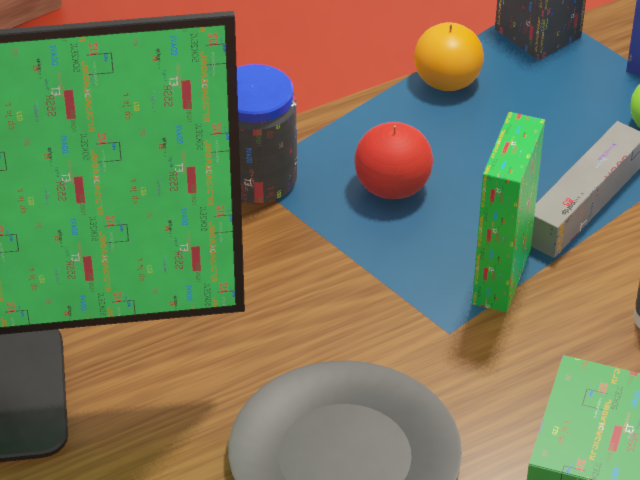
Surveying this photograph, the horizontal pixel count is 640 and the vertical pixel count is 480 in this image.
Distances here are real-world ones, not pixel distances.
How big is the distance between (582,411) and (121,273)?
45.4cm

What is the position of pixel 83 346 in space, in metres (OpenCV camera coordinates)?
(-0.235, 0.106, 1.959)

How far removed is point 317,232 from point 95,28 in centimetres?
52.6

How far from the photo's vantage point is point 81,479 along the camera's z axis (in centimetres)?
184.0

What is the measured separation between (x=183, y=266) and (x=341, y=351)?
0.724 ft

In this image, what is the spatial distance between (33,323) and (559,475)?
50.9cm

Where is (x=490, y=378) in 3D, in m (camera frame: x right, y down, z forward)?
(0.167, 0.136, 1.931)

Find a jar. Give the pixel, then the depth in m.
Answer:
[266,133], 2.030 m

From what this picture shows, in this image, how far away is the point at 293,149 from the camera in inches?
81.88

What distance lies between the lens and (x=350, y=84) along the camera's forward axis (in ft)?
12.047

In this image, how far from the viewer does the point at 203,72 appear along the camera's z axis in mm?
1657

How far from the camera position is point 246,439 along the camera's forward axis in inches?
73.17

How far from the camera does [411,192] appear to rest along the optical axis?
2.082m

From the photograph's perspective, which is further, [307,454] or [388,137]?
[388,137]

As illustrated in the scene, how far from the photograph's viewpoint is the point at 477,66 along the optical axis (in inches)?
86.81

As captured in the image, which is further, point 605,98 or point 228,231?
point 605,98

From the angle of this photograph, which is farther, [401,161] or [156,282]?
[401,161]

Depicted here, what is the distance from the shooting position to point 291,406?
74.52 inches
